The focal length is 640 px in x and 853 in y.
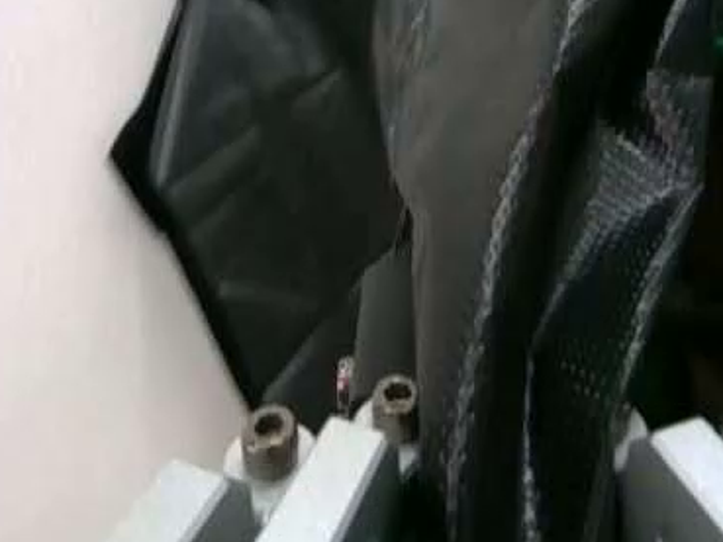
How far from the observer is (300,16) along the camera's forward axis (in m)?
0.490

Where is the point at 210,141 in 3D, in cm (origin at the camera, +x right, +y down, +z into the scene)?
(-10.3, -6.7, 44.4)

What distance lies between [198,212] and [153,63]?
9.6cm

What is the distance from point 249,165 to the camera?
45.5 centimetres

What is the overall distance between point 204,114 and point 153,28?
0.218 feet

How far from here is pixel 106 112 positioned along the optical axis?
442mm

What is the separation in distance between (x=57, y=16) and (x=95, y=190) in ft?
0.296

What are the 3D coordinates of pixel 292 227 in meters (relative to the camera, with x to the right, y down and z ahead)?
(-0.049, -0.024, 0.467)

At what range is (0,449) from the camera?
0.395m

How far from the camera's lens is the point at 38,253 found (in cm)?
41.4

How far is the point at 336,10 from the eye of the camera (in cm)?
50.2

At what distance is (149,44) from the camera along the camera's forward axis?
461 millimetres

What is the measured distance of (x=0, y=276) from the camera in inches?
15.86

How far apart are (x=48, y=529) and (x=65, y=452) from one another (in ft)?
0.114

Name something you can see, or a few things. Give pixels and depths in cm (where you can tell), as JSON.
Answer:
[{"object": "hanging matte bag", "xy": [265, 147], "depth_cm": 46.3}, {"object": "garbage bag", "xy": [569, 167]}]
